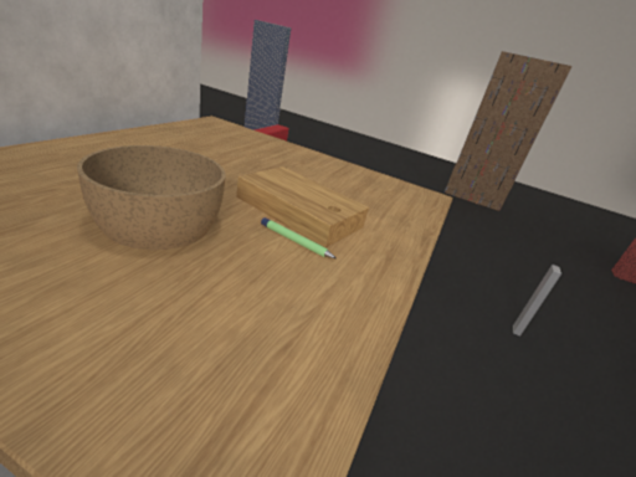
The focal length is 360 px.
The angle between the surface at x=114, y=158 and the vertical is 2°.
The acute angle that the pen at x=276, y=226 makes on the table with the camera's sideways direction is 33°.
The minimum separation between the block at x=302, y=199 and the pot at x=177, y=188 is 6.0cm.
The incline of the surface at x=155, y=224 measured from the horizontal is 82°.
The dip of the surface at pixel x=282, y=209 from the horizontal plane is 89°.
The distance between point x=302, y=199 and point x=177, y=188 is 16.9cm.
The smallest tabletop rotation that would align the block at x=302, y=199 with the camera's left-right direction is 38°.
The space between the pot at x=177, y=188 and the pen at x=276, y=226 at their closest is 5.8cm.
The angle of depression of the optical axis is 29°.
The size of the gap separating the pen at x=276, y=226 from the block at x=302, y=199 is 1.2cm.
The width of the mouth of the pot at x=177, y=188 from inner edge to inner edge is 14.1cm.
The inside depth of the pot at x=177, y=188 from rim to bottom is 6.7cm.
